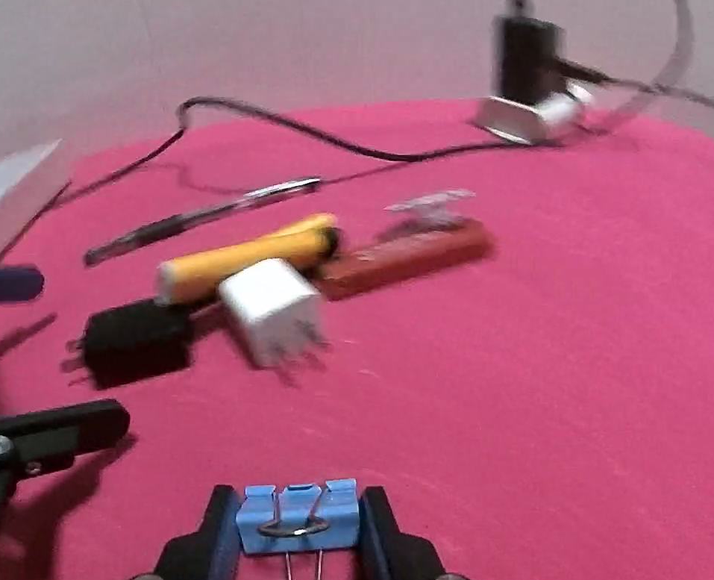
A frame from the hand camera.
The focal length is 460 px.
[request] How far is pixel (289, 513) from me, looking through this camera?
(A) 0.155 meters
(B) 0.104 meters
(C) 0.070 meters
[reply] B
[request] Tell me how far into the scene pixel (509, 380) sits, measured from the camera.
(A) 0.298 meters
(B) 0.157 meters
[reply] B
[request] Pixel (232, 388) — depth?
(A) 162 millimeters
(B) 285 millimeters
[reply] A
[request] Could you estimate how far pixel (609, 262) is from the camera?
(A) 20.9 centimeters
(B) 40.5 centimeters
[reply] A
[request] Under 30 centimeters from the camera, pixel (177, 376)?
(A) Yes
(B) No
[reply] A
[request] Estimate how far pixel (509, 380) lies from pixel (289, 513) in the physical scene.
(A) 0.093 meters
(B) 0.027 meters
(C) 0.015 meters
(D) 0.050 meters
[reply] A
